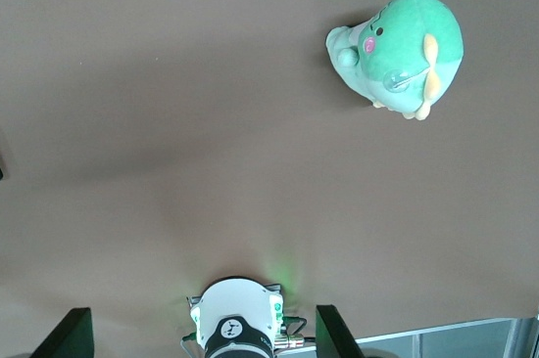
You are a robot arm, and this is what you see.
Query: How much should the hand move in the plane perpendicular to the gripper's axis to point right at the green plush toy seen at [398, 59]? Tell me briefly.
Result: About 184 millimeters right and 152 millimeters up.
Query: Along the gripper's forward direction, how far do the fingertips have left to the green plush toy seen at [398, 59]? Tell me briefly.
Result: Estimated 237 millimeters.
